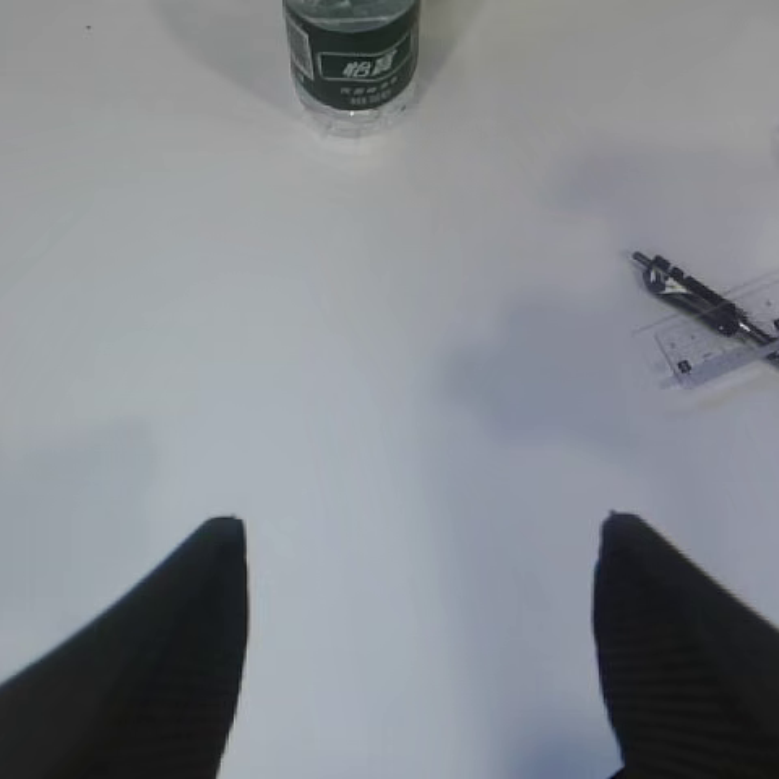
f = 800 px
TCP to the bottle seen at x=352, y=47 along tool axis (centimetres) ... 25
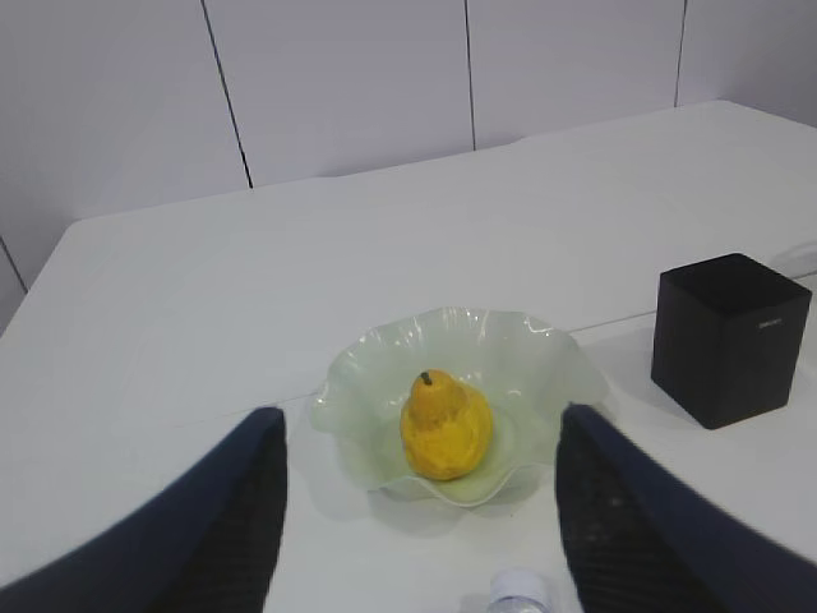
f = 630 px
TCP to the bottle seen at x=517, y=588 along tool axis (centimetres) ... 16
